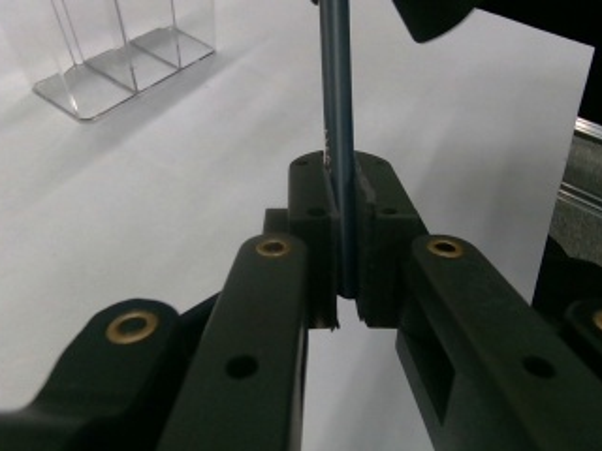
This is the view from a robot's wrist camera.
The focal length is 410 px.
Tell me how far into the scene pixel (565, 51) sits, measured from the camera. Answer in cm. Round it. Answer in a sentence. Answer: Seen from the camera, pixel (565, 51) lies at a depth of 41 cm.
Which of these is closer to the viewer: the spot @ (337, 104) or the holder @ (119, 57)? Answer in a sentence. Answer: Of the spot @ (337, 104) and the holder @ (119, 57), the camera is closer to the spot @ (337, 104).
Report the point-to-point distance between the holder @ (119, 57) and the spot @ (337, 104). Answer in cm. Round it. Answer in a sentence. Answer: The segment joining the holder @ (119, 57) and the spot @ (337, 104) has a length of 23 cm.
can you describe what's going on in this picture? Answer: a black robot gripper is holding a thin, dark bluish rod upright between its fingers. below it is a plain white surface, with a clear divided container at the upper left. a bit of grey floor and some metal rails show at the right edge.
Check whether the distance from the camera to pixel (268, 190) exceeds 10 cm. Reply YES or NO. Answer: YES
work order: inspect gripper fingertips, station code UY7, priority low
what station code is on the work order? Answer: UY7
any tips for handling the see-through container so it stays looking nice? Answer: lift it gently by its edges so you don't scratch or smudge the clear walls.
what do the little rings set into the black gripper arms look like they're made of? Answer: brass or a similar metal
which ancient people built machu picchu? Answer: the inca built machu picchu in the 15th century.
